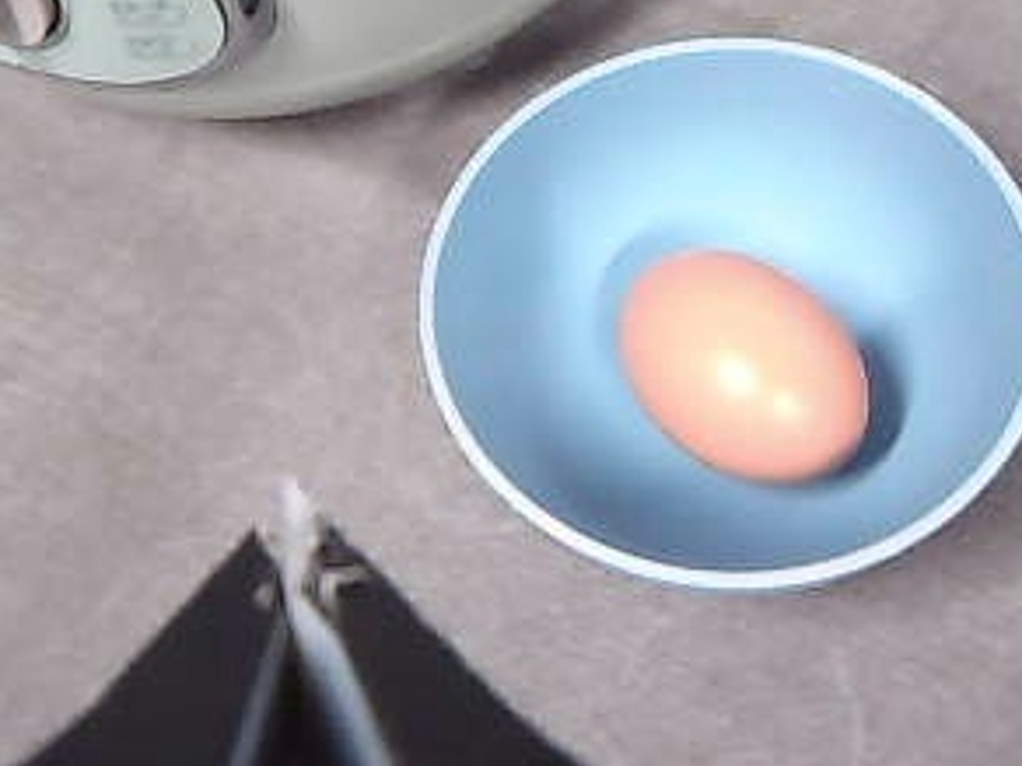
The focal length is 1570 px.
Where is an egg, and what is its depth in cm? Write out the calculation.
Pixel: (747, 365)
Opposite edges: (619, 306), (866, 429)
Span in pixels = sqrt((866 - 619)^2 + (429 - 306)^2) = 276 px
Physical span ≈ 5.7 cm
Distance from the camera = focal length * physical span / span in pixels = 1570 * 5.7 / 276 = 32.4 cm
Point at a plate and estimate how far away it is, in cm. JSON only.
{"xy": [547, 180], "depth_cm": 35.2}
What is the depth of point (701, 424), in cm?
32.8
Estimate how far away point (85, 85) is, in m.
0.401
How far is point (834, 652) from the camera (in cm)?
33.1
